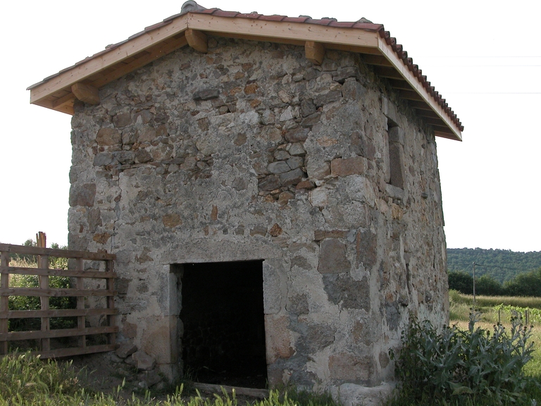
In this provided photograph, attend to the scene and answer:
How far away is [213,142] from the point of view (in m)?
6.60

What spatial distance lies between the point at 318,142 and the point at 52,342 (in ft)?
12.4

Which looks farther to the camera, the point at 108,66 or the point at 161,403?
the point at 108,66

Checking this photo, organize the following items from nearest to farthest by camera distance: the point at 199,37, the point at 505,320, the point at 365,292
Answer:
the point at 365,292, the point at 199,37, the point at 505,320

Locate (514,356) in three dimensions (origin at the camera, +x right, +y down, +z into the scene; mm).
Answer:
(2580, 1619, 5914)

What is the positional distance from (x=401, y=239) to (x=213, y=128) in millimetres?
2599

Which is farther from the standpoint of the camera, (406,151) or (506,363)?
(406,151)

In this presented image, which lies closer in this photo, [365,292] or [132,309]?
[365,292]

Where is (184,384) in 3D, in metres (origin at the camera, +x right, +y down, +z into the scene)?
(-0.98, 2.07, 6.38)

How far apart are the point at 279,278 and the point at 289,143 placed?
147 cm

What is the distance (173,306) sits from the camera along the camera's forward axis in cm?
662

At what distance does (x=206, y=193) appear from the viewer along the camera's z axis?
654cm

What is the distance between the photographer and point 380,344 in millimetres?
5707

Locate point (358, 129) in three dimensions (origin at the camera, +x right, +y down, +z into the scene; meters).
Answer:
(0.92, -0.77, 5.88)

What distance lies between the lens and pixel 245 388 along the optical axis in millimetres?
6168

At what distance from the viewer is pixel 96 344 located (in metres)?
6.70

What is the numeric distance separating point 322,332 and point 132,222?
109 inches

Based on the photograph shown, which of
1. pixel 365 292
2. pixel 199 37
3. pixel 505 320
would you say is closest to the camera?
pixel 365 292

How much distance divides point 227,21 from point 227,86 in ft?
2.45

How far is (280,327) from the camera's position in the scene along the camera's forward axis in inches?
232

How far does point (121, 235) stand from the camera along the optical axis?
694 cm

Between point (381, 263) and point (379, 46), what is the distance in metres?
2.22

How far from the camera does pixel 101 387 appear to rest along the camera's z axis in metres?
6.01
